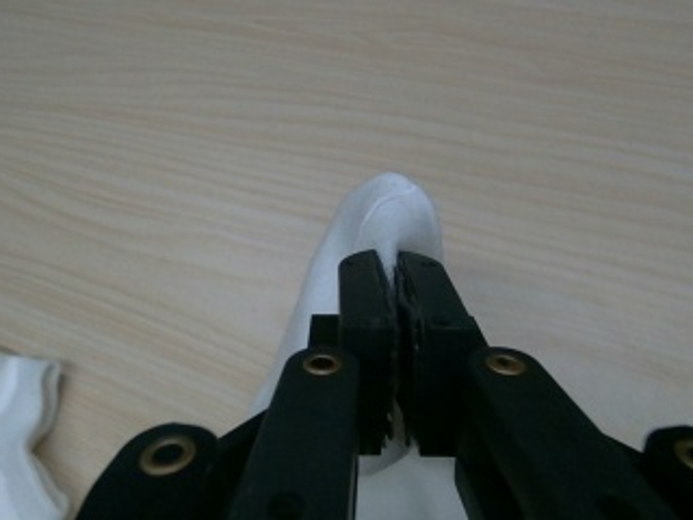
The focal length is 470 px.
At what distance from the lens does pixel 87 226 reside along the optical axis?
232 mm

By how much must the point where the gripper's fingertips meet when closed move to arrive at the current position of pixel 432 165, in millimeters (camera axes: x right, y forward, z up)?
(32, 114, 52)

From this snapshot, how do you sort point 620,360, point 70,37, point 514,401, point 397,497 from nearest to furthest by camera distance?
point 514,401 → point 397,497 → point 620,360 → point 70,37

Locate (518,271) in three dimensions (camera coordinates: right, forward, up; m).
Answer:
(0.070, 0.191, -0.005)

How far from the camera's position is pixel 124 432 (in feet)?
0.573

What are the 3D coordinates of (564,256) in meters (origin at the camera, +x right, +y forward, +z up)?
(0.089, 0.192, 0.001)

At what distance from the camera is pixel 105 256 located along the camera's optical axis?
8.67 inches

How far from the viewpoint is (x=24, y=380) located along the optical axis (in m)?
0.185

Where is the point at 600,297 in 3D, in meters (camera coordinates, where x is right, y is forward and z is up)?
(0.098, 0.181, -0.015)

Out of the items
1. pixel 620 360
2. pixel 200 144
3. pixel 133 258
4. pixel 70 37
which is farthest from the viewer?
pixel 70 37

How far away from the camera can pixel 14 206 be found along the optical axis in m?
0.246

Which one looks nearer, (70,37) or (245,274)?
(245,274)

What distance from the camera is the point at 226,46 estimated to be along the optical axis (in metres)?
0.301

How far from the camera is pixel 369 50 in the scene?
0.281 meters

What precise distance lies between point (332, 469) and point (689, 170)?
0.751ft

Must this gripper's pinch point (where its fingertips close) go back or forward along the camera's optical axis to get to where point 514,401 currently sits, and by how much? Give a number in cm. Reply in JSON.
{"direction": "back", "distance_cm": 5.2}

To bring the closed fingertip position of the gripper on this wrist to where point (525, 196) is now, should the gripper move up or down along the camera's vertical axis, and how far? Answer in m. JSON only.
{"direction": "up", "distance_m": 0.035}

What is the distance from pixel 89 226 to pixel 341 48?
0.575 ft

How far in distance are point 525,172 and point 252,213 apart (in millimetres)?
129

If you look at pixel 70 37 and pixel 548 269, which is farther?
pixel 70 37

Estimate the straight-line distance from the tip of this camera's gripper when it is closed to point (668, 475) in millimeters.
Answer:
68

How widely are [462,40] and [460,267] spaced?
6.19 inches

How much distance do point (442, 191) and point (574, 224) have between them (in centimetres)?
5.8

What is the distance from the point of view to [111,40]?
0.322 m

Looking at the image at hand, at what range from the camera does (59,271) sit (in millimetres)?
219

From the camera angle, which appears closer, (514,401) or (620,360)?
(514,401)

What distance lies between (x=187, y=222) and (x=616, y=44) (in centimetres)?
25.0
